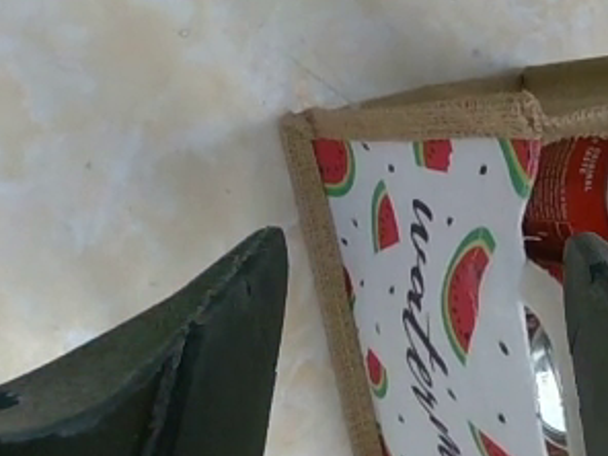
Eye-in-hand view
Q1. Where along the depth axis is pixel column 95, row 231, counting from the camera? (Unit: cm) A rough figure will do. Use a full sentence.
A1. The camera is separated from pixel column 95, row 231 by 32 centimeters.

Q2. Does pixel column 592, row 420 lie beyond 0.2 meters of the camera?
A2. No

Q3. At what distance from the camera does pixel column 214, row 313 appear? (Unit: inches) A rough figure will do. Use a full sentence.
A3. From the viewpoint of this photo, pixel column 214, row 313 is 4 inches away.

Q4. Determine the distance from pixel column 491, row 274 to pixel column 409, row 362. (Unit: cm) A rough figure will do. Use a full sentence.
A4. The real-world distance between pixel column 491, row 274 and pixel column 409, row 362 is approximately 8 centimeters.

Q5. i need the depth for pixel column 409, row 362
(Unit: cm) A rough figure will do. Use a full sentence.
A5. Pixel column 409, row 362 lies at roughly 29 centimeters from the camera.

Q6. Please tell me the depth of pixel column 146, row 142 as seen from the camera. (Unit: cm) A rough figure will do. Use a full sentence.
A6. The distance from the camera to pixel column 146, row 142 is 32 centimeters.

